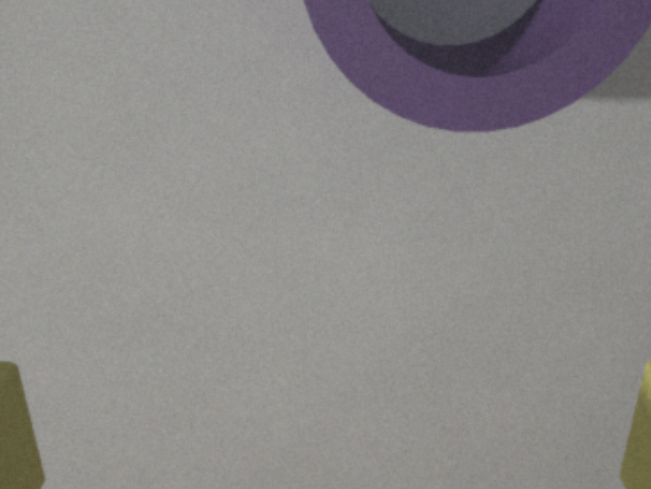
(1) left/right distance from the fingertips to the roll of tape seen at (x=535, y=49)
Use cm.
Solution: 6.5 cm right
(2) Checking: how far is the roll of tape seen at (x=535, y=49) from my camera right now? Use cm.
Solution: 21.5 cm
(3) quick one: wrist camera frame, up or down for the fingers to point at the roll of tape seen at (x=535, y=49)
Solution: up
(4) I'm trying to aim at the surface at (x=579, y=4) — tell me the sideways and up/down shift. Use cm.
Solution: 7.8 cm right, 3.2 cm up
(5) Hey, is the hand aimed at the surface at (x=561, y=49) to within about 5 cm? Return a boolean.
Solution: false
